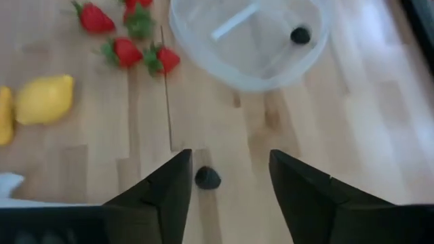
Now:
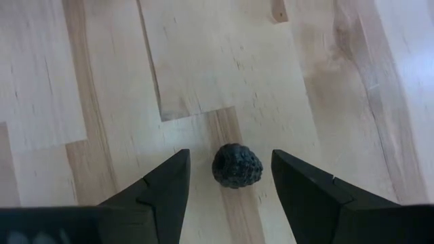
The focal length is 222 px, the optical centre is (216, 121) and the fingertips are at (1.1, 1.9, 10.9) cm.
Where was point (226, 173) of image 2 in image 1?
[202, 179]
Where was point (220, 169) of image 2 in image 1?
[198, 177]
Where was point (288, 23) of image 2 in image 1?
[241, 108]
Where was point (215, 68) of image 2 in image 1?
[202, 127]
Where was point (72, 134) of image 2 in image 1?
[121, 154]
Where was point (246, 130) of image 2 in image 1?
[215, 160]
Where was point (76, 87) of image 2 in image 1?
[128, 129]
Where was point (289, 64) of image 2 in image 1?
[240, 128]
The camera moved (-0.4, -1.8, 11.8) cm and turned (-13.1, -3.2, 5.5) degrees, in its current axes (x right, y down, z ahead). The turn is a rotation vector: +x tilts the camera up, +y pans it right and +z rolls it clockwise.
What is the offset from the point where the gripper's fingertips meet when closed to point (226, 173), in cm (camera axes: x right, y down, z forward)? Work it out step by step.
Match in image 1: (202, 179)
Lens distortion: small
Corrected for the turn = (202, 179) rotated by (13.1, 3.2, -5.5) degrees = (218, 127)
Shift in y = 127 - 173 = -46 px
Pixels from centre = 127 - 121 = 6 px
Depth = (focal length * move down - pixels from centre * move ahead) / shift = (222 * (-1.8) - 6 * 11.8) / (-46) = (-399.6 - 70.8) / (-46) = -470.4 / (-46) = 10.2 cm
Right of the camera = (x - centre x) * depth / focal length = (226 - 216) * 10.2 / 222 = 0.5 cm
Down from the camera = (y - centre y) * depth / focal length = (173 - 121) * 10.2 / 222 = 2.4 cm
Offset = (right, down, depth) - fingertips = (0.5, 2.4, 10.2) - (1.1, 1.9, 10.9) = (-0.6, 0.5, -0.7) cm
Would closing now pinch that exact spot? yes
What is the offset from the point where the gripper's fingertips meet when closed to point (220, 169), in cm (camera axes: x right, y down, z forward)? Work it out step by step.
Match in image 1: (198, 177)
Lens distortion: small
Corrected for the turn = (198, 177) rotated by (13.1, 3.2, -5.5) degrees = (214, 126)
Shift in y = 126 - 169 = -43 px
Pixels from centre = 126 - 121 = 5 px
Depth = (focal length * move down - pixels from centre * move ahead) / shift = (222 * (-1.8) - 5 * 11.8) / (-43) = (-399.6 - 59) / (-43) = -458.6 / (-43) = 10.7 cm
Right of the camera = (x - centre x) * depth / focal length = (220 - 216) * 10.7 / 222 = 0.2 cm
Down from the camera = (y - centre y) * depth / focal length = (169 - 121) * 10.7 / 222 = 2.3 cm
Offset = (right, down, depth) - fingertips = (0.2, 2.3, 10.7) - (1.1, 1.9, 10.9) = (-0.9, 0.4, -0.2) cm
Would closing now pinch that exact spot? yes
